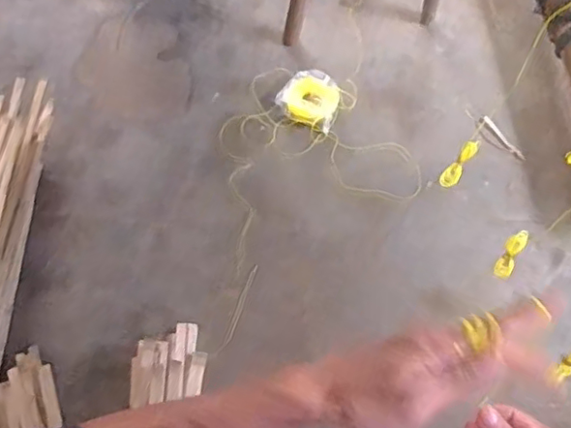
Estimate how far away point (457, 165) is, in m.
0.890
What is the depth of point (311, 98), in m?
1.460
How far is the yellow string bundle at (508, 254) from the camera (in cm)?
77.3
